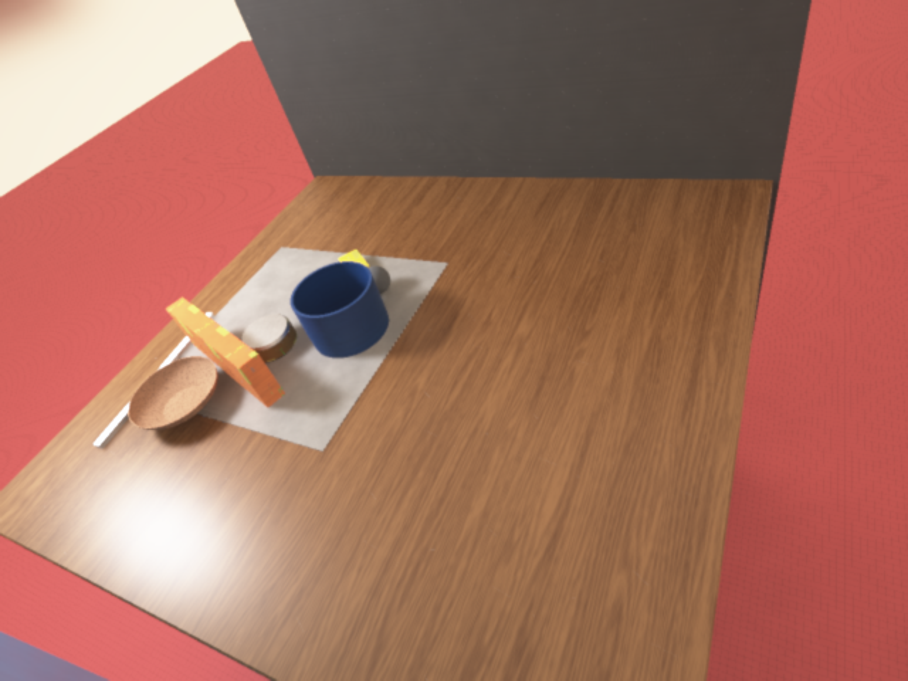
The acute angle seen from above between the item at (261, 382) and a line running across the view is 43°.
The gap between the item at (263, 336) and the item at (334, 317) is 2.8 centimeters.
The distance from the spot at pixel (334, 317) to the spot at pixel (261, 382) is 13.9 centimeters.
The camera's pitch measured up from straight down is 47°.
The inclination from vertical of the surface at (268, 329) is 90°.
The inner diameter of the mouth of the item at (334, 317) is 12.1 centimeters.
